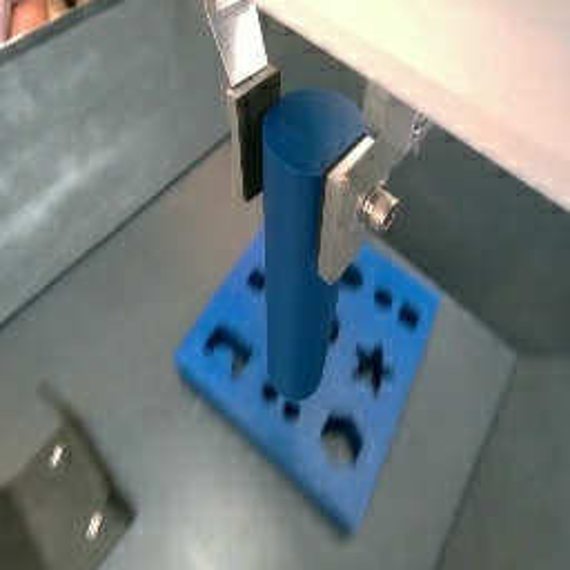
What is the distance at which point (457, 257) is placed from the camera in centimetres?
44.7

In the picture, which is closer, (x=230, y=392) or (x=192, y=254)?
(x=230, y=392)

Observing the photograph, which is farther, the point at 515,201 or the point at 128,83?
the point at 128,83

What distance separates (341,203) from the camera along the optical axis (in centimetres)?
10.9

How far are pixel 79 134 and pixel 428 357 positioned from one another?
1.740 feet

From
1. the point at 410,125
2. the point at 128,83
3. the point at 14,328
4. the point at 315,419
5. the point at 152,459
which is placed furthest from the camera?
the point at 128,83

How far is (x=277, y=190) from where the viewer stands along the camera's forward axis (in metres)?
0.126

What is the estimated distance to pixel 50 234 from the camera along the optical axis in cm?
47.4

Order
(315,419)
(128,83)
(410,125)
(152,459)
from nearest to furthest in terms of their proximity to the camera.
(410,125)
(315,419)
(152,459)
(128,83)

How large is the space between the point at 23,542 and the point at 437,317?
0.504 metres

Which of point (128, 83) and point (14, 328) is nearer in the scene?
point (14, 328)

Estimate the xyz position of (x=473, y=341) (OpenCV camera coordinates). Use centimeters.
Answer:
(25.3, 5.6, 44.9)

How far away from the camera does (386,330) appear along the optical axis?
0.398m

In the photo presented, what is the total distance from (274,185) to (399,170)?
14.90 inches

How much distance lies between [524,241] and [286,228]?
0.368 meters

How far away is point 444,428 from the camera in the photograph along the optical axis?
40.2cm

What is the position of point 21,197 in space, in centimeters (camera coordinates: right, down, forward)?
(-34.2, -8.8, 45.7)

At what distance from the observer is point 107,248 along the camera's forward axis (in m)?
0.507

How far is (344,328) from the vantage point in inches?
15.69

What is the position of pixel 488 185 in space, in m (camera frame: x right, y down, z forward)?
(0.237, -0.084, 0.388)

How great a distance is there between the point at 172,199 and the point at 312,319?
434 mm

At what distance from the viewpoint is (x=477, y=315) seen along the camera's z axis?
1.498 feet

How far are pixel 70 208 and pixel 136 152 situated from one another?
114mm
